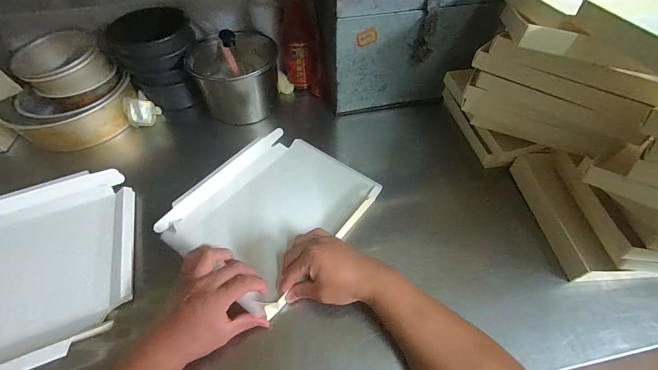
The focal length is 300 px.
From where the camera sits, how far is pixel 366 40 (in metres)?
0.560

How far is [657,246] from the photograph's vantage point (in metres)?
0.358

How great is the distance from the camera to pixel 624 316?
42.2 cm

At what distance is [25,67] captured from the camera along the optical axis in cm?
62.5

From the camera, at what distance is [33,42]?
0.637m

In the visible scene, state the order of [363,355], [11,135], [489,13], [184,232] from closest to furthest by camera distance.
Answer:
[363,355], [184,232], [489,13], [11,135]

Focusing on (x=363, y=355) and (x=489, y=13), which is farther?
(x=489, y=13)

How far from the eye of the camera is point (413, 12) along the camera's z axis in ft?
1.760

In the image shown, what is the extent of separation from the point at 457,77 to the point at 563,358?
49.3 cm

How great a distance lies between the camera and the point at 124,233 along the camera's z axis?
486 millimetres

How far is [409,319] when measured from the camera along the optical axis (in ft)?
1.146

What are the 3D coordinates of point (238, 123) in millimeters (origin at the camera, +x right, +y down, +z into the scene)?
(-212, -144, 696)

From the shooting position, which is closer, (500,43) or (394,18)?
(500,43)

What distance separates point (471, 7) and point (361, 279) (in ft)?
1.712

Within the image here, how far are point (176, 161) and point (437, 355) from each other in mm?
633

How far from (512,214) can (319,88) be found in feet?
1.643

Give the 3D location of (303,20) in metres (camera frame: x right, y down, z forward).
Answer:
(-0.056, -0.354, 0.639)

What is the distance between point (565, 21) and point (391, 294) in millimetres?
396

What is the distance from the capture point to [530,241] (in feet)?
1.585

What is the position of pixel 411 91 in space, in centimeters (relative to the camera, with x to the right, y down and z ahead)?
(18.9, -21.5, 67.9)

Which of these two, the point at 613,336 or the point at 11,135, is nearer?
the point at 613,336

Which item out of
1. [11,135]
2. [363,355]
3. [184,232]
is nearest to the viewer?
[363,355]

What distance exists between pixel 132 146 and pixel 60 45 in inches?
11.38
